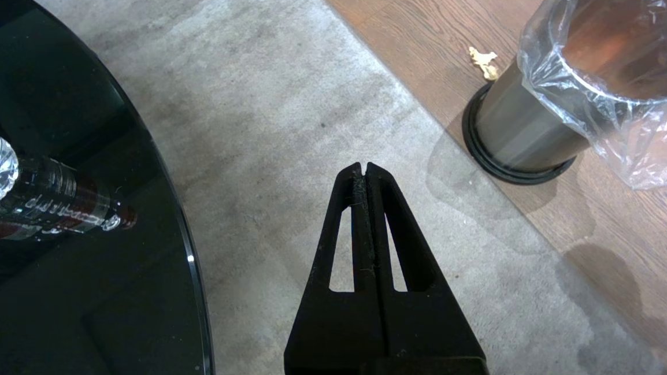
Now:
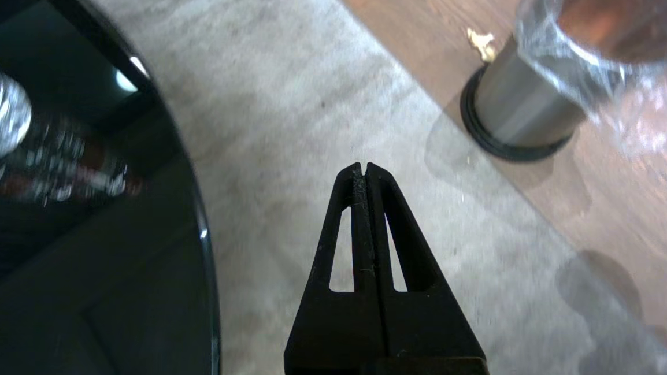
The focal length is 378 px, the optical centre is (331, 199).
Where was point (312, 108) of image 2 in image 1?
[312, 128]
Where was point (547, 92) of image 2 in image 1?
[551, 118]
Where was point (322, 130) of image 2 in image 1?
[322, 151]
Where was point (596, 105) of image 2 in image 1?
[602, 136]
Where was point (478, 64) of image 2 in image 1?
[480, 82]
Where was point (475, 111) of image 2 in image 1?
[477, 131]
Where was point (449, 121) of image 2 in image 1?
[451, 142]
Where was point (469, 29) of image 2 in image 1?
[471, 47]
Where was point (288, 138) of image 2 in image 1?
[287, 159]
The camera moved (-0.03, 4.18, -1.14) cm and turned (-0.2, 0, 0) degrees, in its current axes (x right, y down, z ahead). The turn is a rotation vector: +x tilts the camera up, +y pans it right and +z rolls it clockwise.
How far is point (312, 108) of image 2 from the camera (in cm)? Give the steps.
In image 1: (312, 128)
Lens distortion: small
With the camera's turn undone = (312, 128) rotated by (0.2, 0, 0) degrees = (312, 127)
Parallax in y = 127 - 108 = 19 px
Pixels from centre = 127 - 199 = -72 px
Depth = (focal length * move down - pixels from centre * move ahead) / parallax = (378 * 4.18 - (-72) * (-1.14)) / 19 = (1580.04 - 82.08) / 19 = 1497.96 / 19 = 78.8 cm
